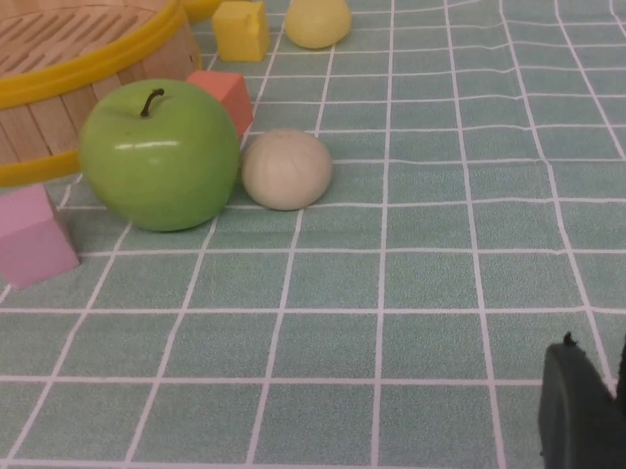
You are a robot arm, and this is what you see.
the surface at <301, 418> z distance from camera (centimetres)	25
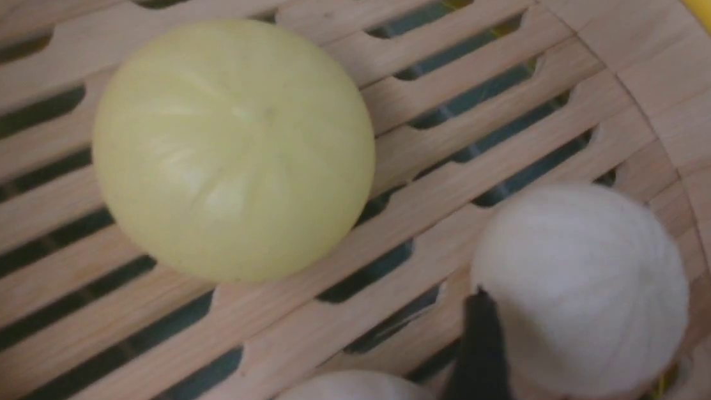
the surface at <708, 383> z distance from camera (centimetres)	16
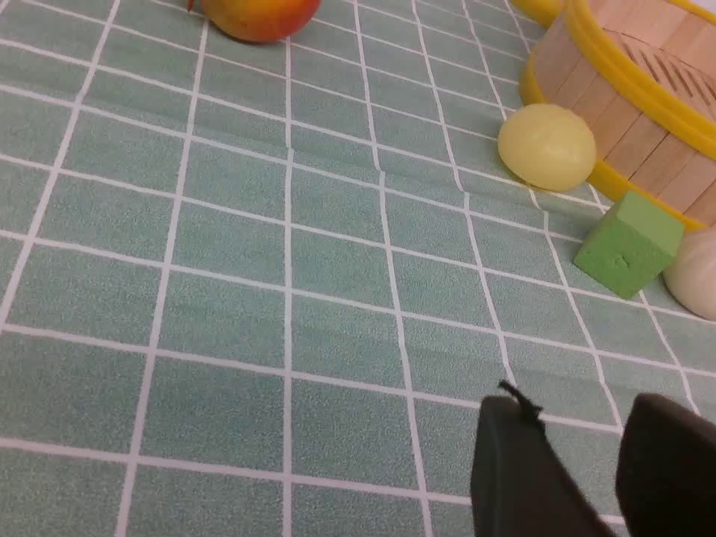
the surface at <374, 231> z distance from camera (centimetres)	31
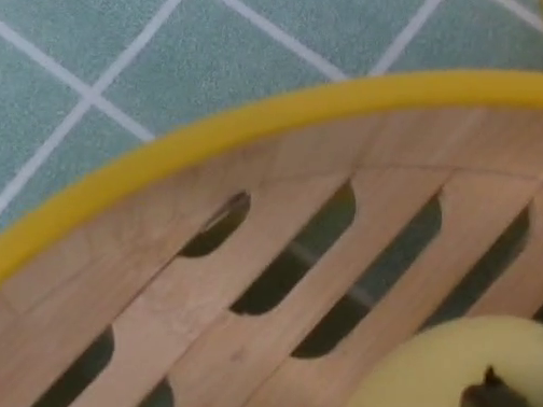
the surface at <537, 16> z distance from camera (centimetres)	24
